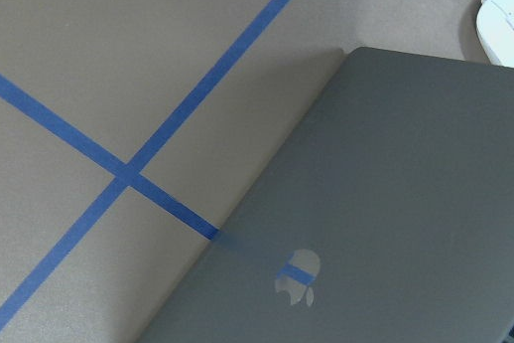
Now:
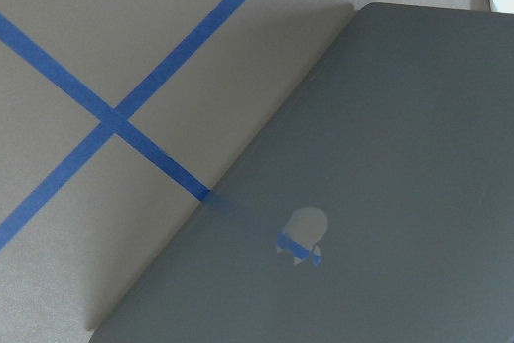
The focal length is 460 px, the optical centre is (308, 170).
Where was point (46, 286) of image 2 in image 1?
[73, 326]
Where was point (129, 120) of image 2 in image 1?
[141, 173]
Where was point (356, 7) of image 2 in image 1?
[346, 52]
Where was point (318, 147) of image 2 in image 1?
[312, 189]
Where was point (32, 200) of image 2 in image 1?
[57, 250]
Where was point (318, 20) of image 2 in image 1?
[310, 66]
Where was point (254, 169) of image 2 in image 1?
[257, 209]
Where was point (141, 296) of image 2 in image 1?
[159, 331]
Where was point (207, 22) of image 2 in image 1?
[207, 79]
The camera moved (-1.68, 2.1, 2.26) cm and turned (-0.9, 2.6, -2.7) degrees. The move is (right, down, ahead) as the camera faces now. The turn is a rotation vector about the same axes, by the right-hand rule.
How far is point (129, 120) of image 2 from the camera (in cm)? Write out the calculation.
Match in image 1: (141, 173)
Lens distortion: small
With the camera's turn undone = (141, 173) rotated by (0.9, -2.6, 2.7) degrees = (117, 157)
Disparity in y = 157 - 120 = 37 px
Pixels from centre = 157 - 170 = -13 px
Depth = (focal length * move down - pixels from centre * move ahead) / disparity = (460 * 2.1 - (-13) * 2.26) / 37 = (966 - (-29.38)) / 37 = 995.38 / 37 = 26.9 cm
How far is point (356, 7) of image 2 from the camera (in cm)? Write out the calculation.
Match in image 1: (346, 52)
Lens distortion: small
With the camera's turn undone = (346, 52) rotated by (0.9, -2.6, 2.7) degrees = (331, 46)
Disparity in y = 46 - 7 = 39 px
Pixels from centre = 46 - 170 = -124 px
Depth = (focal length * move down - pixels from centre * move ahead) / disparity = (460 * 2.1 - (-124) * 2.26) / 39 = (966 - (-280.24)) / 39 = 1246.24 / 39 = 32.0 cm
